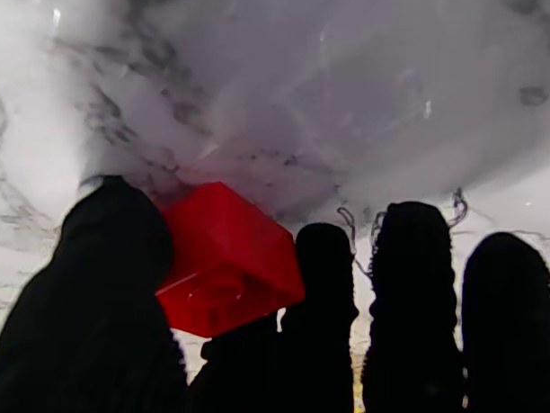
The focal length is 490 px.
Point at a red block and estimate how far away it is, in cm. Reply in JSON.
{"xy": [227, 261], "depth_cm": 9.9}
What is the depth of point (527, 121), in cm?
11.2
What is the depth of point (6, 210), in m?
0.11
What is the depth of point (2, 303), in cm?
15.0
